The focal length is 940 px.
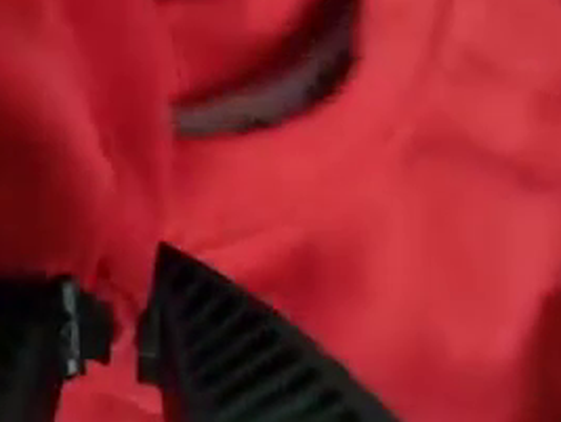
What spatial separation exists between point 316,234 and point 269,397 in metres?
0.08

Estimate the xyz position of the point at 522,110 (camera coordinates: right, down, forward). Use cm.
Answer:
(4.4, -1.9, 17.9)

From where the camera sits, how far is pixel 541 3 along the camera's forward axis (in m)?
0.17

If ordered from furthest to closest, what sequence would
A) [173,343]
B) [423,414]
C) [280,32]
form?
1. [423,414]
2. [280,32]
3. [173,343]

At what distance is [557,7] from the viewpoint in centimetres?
17.2

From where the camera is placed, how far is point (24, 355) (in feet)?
0.35

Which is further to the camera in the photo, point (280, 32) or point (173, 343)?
point (280, 32)

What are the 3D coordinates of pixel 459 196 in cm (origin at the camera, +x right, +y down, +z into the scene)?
(3.3, -0.3, 18.1)

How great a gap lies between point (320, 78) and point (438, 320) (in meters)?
0.05

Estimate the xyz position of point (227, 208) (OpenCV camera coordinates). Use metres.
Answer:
(-0.009, 0.000, 0.162)

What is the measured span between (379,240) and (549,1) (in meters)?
0.05

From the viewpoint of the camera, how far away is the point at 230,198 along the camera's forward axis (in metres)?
0.16

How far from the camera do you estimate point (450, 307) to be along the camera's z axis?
18.8 cm

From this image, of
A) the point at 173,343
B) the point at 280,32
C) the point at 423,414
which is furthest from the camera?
the point at 423,414

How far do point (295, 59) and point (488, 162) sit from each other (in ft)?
0.14

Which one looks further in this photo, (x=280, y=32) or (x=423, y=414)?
(x=423, y=414)

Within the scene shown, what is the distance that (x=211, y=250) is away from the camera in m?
0.17

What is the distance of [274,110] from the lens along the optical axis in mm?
164

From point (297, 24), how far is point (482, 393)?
85mm

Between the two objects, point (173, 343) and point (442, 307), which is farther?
point (442, 307)

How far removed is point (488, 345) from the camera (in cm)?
19.4

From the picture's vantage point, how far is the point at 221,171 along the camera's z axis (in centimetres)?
15.9
